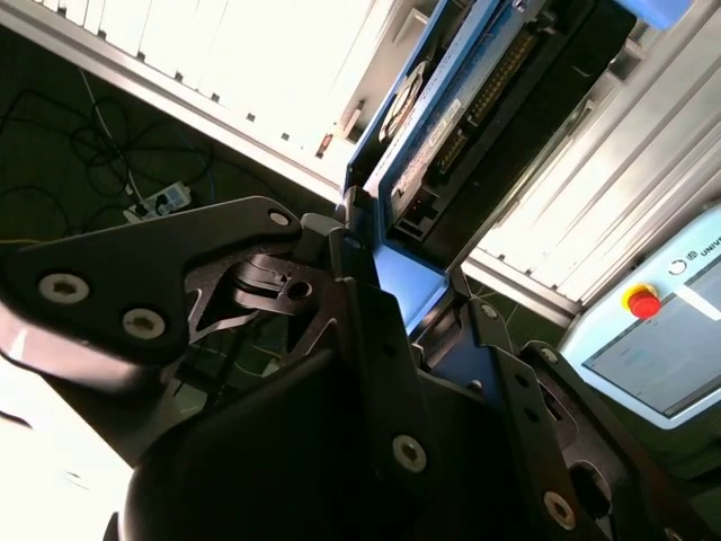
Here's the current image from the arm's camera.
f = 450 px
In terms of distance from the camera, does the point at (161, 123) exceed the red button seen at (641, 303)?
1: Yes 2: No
1
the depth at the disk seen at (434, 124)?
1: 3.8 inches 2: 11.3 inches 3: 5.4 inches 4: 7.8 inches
3
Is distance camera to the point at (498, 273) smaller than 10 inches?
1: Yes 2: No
2
